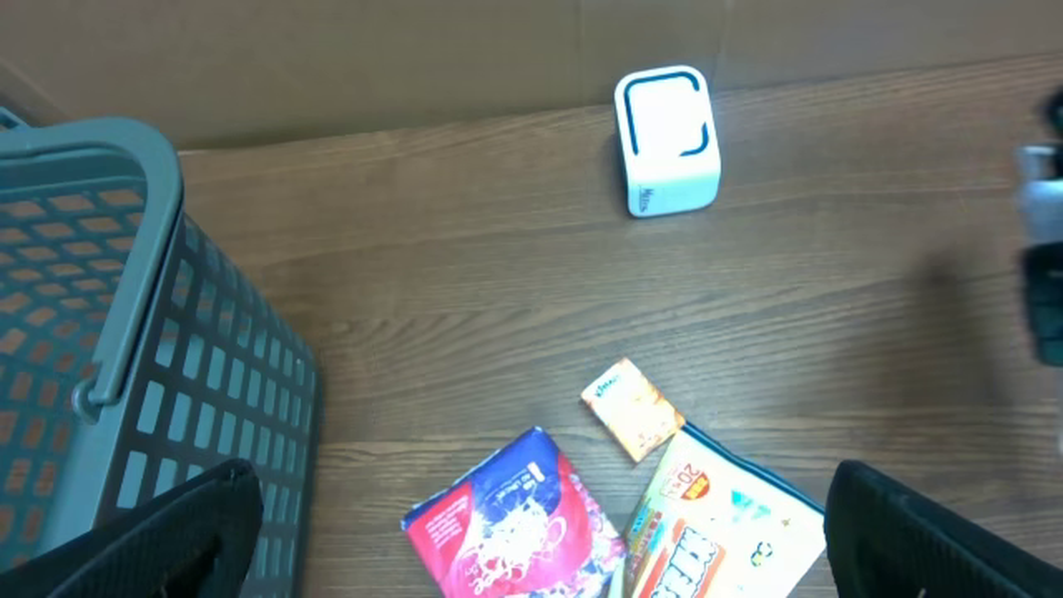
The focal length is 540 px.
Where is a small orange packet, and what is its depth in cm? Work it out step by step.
Location: (622, 396)
Endpoints: (604, 374), (662, 443)
Size in pixels = √((662 − 604)² + (443 − 374)²) = 90 px
True size ≈ 7.4 cm
Distance = focal length × true size / size in pixels = 540 × 7.4 / 90 = 44.4 cm
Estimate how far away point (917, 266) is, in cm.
50.1
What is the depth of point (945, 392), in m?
0.45
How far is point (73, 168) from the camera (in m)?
0.32
